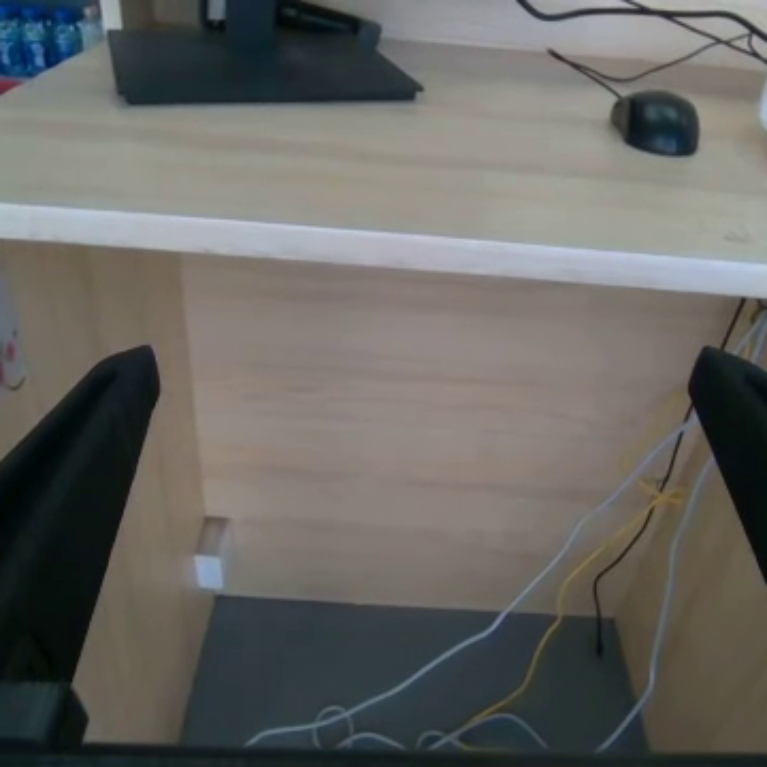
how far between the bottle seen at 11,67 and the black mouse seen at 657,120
1.248 metres
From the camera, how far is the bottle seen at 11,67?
1.268 metres
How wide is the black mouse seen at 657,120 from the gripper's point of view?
0.055 metres
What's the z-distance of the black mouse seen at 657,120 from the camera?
0.468 metres
